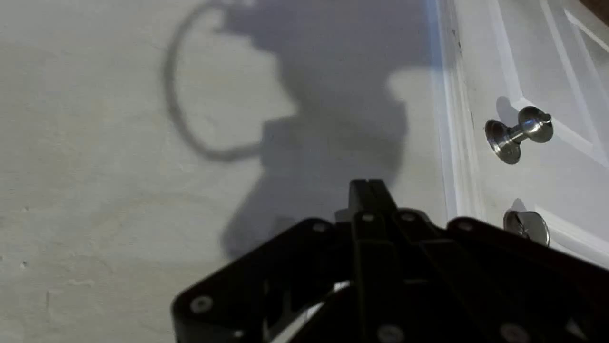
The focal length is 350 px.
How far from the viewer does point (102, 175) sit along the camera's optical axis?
21.5 centimetres

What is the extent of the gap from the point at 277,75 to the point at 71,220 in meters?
0.20

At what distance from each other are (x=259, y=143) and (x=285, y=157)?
2.5 cm

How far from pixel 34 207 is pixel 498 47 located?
0.73 m

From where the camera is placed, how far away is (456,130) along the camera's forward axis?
43.0cm

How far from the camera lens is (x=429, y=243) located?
0.346 ft

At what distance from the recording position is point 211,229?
234 mm

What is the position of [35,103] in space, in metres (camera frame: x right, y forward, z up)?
(-0.166, 0.214, 0.043)

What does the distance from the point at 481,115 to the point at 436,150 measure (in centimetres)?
16.6

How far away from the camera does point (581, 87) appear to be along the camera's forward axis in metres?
0.83

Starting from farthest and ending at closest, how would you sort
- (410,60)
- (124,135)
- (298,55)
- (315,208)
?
(410,60), (298,55), (315,208), (124,135)

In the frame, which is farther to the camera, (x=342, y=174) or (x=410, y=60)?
(x=410, y=60)

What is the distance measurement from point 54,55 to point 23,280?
144 mm

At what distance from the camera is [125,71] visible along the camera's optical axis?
251 millimetres

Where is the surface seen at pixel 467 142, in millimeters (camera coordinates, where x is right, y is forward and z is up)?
(201, 436, 38)

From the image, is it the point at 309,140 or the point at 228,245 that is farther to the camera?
the point at 309,140

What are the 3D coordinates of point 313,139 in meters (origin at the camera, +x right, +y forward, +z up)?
(0.007, 0.315, 0.030)

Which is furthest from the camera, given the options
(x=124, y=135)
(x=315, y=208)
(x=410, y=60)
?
(x=410, y=60)

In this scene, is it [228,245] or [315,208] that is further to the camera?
[315,208]

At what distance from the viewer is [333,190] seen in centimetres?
30.2

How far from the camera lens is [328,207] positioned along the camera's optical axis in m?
0.29

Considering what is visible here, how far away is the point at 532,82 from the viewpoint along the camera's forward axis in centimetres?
67.8

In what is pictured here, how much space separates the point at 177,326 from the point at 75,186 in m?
0.17
